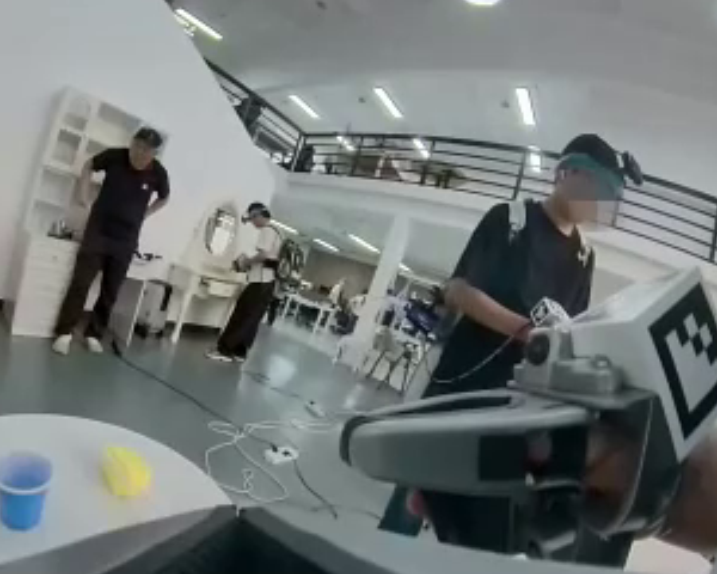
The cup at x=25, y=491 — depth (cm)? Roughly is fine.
About 22 centimeters from the camera.

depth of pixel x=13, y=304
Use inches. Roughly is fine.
It's 69 inches away.

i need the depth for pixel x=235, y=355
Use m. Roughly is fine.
Somewhere near 3.30 meters.

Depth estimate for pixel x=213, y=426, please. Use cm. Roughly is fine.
The depth is 192 centimeters.

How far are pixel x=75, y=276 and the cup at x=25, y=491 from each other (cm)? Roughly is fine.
I get 241 centimeters.

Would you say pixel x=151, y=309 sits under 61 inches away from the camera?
no

